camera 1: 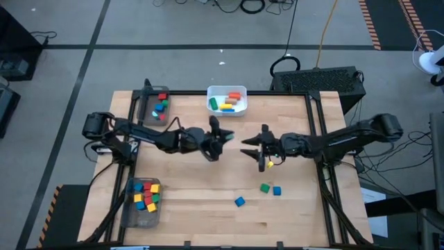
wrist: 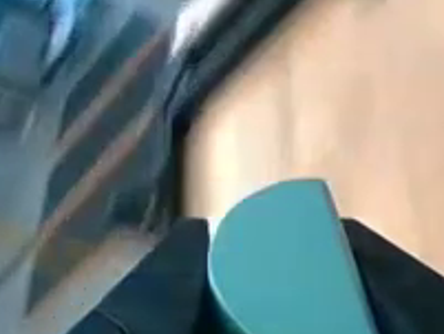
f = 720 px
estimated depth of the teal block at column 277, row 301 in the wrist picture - 0.08 m
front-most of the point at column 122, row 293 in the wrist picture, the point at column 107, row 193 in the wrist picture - the point at column 122, row 293 in the wrist picture
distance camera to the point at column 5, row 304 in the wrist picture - 3.70 m
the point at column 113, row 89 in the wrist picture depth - 3.58 m
